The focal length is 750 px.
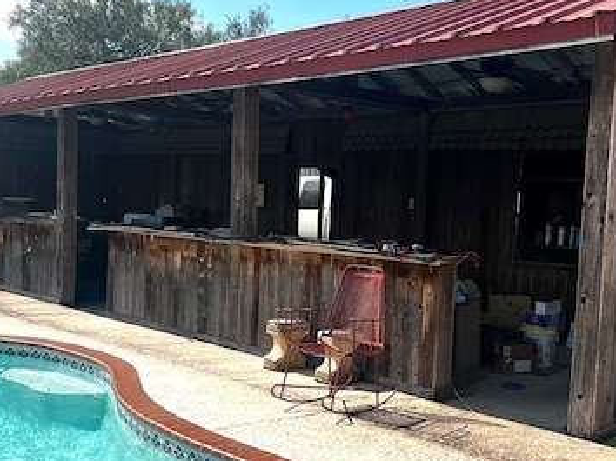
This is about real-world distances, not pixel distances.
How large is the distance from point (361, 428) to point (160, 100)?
6654mm

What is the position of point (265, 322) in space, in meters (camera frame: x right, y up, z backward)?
(-0.42, -0.92, -7.40)

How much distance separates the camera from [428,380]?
5.89m

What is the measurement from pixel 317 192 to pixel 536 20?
6.87 metres

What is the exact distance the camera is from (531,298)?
8436mm

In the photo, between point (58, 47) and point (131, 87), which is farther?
point (58, 47)

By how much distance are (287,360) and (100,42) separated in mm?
29789

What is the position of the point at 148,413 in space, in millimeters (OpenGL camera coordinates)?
(-1112, -1282, -5237)

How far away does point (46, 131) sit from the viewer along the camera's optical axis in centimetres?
1448

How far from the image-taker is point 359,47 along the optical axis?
5.87 metres

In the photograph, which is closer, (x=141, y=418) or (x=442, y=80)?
(x=141, y=418)

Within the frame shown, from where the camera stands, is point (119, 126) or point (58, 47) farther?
point (58, 47)

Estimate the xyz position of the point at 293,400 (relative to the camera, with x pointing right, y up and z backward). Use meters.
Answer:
(-0.11, -1.33, -5.78)

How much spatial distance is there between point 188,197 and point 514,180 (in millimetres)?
6494

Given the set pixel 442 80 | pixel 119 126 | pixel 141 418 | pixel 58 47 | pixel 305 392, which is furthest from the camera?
pixel 58 47

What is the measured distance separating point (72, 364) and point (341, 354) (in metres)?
3.07

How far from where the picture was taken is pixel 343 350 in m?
5.61

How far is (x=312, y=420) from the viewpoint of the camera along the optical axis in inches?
206

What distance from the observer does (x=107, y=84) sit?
9.27 m

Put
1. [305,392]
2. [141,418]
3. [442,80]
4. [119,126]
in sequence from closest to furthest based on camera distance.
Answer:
[141,418], [305,392], [442,80], [119,126]

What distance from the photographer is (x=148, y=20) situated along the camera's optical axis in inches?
1356

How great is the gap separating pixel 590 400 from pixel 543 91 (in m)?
4.41

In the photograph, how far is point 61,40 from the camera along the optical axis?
33747 millimetres
